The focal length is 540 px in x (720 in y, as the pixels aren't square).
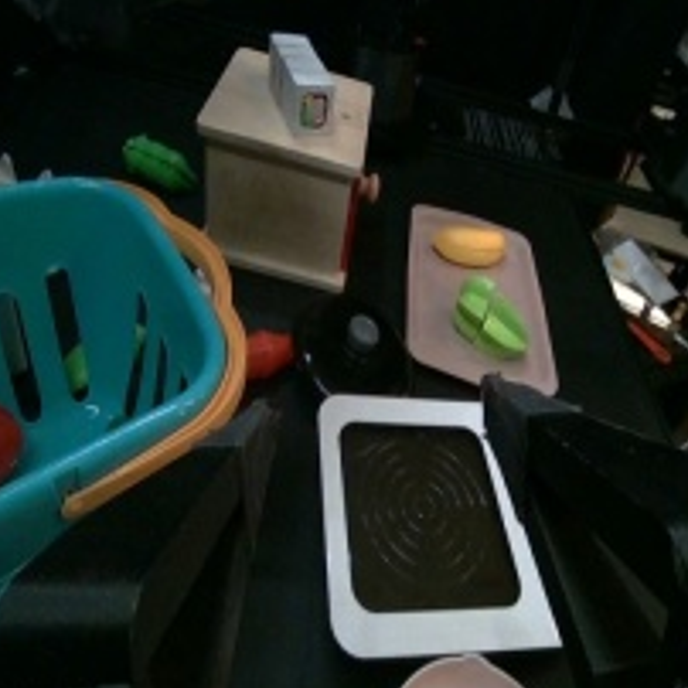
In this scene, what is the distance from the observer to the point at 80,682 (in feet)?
0.23

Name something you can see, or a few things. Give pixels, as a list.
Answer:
- white scale (437, 526)

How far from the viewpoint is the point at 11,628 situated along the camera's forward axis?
72 mm

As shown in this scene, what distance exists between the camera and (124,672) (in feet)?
0.23

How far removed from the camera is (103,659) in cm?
7.1

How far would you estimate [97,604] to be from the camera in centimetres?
7.2
